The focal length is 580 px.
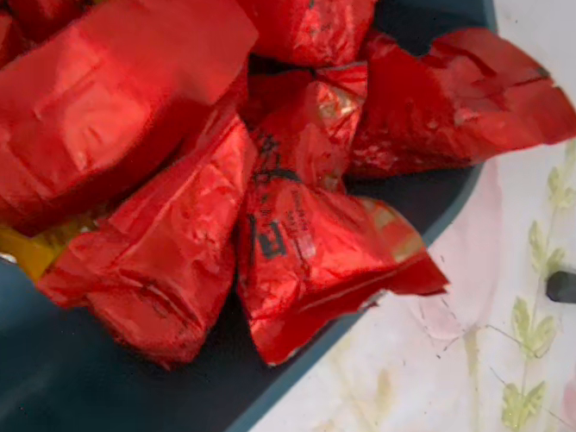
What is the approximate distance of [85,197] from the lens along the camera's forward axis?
4.79 inches

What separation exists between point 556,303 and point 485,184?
0.390ft

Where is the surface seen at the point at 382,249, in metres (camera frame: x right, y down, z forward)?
(0.024, 0.009, 0.162)

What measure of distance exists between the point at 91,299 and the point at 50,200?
22 mm

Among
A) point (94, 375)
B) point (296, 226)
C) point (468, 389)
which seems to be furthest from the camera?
point (468, 389)

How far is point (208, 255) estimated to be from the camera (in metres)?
0.133

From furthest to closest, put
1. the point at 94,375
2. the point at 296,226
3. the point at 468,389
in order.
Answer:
the point at 468,389 → the point at 94,375 → the point at 296,226

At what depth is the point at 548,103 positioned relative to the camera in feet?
0.591

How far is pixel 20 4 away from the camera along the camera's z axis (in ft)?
0.354

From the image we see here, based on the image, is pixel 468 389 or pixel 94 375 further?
pixel 468 389

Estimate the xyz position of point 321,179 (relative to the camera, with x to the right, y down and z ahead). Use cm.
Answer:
(0.8, -0.9, 16.8)

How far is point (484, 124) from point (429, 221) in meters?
0.033

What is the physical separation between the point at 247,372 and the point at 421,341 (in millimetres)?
174

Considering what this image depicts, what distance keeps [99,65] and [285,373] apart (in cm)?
8.7

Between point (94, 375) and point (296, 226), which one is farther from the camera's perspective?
point (94, 375)

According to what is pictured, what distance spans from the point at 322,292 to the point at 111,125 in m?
0.072

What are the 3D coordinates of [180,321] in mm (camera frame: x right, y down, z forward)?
(-26, 24, 136)

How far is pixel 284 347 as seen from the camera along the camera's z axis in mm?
154

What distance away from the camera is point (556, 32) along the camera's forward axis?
0.382 m

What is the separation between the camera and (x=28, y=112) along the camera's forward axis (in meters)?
0.107

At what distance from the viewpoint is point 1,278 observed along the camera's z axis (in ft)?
0.536

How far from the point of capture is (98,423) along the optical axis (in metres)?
0.157
